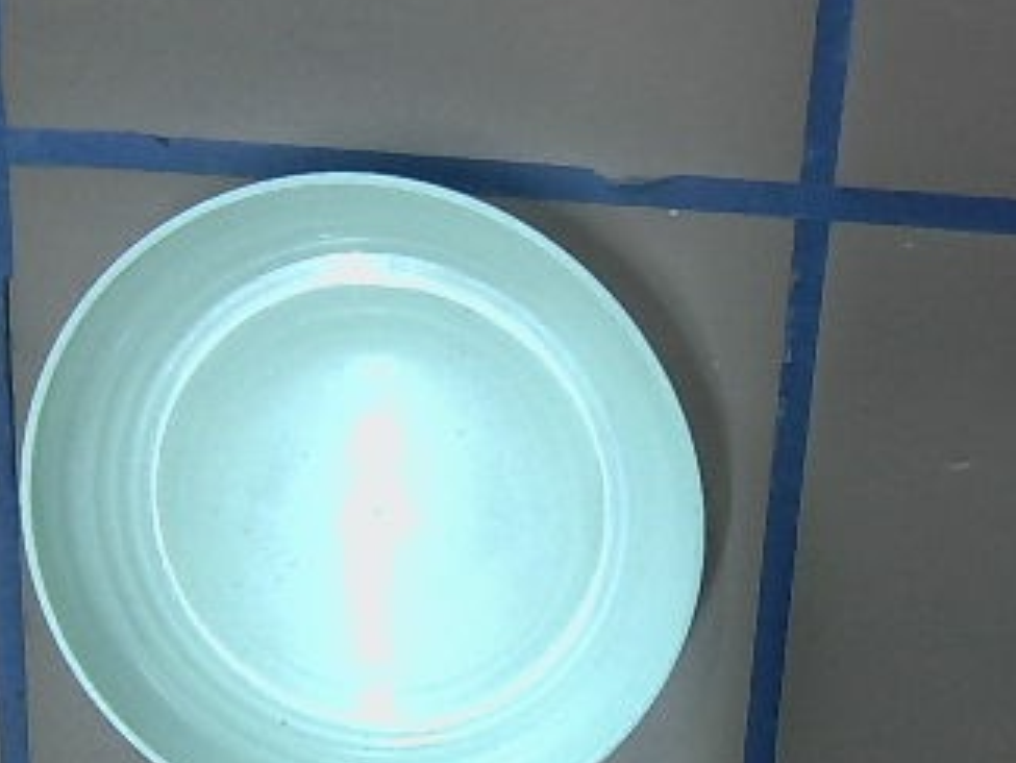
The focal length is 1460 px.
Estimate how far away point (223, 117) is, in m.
0.411
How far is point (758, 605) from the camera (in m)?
0.445
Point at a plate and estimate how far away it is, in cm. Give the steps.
Location: (364, 467)
Edge pixels: (23, 508), (701, 508)
Apparent size = 701 - 23 = 678 px
Actual size: about 19.4 cm
Depth = focal length * actual size / apparent size = 1460 * 19.4 / 678 = 41.8 cm
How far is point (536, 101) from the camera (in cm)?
40.8
